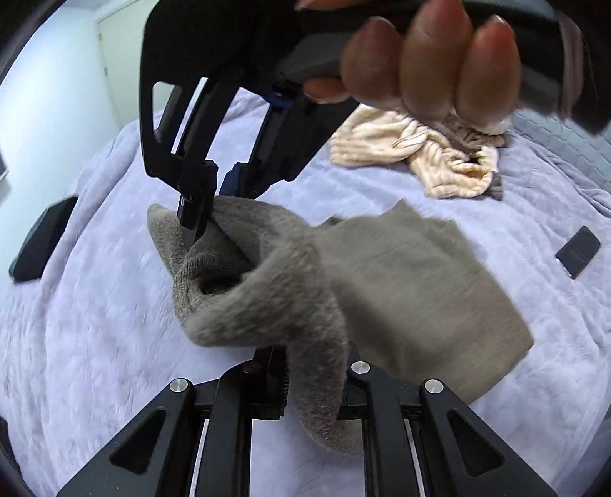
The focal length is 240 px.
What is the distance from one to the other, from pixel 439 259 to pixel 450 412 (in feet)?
0.894

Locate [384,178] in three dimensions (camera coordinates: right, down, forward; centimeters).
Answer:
(15.4, -13.9, 43.6)

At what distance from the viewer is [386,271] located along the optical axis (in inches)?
10.74

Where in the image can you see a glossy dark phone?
[578,252]

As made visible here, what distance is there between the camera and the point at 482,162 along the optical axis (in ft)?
1.372

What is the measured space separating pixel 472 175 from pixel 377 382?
0.536 m

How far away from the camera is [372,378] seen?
7.1 cm

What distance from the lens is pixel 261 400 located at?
0.067 m

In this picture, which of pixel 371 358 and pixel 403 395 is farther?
pixel 371 358

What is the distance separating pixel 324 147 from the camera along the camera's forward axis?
1.602ft

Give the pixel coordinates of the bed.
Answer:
[94,325]

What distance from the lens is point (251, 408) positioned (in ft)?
0.210

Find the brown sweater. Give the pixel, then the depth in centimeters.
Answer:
(413,290), 25.1 centimeters

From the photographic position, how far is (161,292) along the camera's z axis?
268mm

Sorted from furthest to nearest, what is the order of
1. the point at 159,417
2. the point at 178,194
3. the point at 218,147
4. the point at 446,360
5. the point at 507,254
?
the point at 218,147
the point at 178,194
the point at 507,254
the point at 446,360
the point at 159,417

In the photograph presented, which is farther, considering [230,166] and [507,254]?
[230,166]

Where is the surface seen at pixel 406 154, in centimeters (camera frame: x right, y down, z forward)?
(21.3, -20.2, 44.5)

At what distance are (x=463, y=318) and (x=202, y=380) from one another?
0.292 m

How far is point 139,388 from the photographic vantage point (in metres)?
0.181

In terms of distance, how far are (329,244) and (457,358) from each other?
210 millimetres
